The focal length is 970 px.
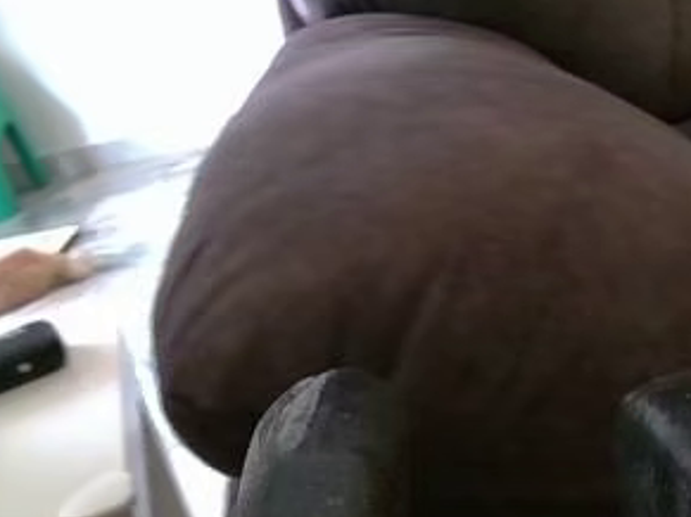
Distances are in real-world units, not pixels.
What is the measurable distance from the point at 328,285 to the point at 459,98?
0.127 m

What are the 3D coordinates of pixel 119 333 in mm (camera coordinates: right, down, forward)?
(-199, 68, 872)

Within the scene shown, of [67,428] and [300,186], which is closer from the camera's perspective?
[300,186]

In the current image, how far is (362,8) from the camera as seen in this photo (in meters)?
0.825

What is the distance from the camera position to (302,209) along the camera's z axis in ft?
1.026

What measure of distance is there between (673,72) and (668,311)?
574 mm

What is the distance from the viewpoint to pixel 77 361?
83.0cm

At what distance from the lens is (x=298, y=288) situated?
290 millimetres

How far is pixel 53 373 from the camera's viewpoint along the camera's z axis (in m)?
0.825

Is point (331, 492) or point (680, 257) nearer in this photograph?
point (331, 492)

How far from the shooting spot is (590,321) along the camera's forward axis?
0.923 feet

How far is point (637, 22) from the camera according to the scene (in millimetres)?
795

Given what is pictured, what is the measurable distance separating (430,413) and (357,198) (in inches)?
2.88

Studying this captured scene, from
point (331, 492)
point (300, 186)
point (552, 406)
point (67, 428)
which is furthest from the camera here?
point (67, 428)

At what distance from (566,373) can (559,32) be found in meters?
0.570

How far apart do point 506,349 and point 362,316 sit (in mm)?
44

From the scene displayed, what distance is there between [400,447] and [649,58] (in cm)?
78.0

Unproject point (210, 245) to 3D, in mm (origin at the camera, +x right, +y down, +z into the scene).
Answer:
(-45, -4, 327)

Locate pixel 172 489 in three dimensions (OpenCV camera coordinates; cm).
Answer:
(-15.7, 21.2, 87.5)

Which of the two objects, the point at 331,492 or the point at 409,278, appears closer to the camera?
the point at 331,492

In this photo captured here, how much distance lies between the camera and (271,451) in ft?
0.259

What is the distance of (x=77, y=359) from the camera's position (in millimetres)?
836

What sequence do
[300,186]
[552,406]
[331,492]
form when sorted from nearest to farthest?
1. [331,492]
2. [552,406]
3. [300,186]
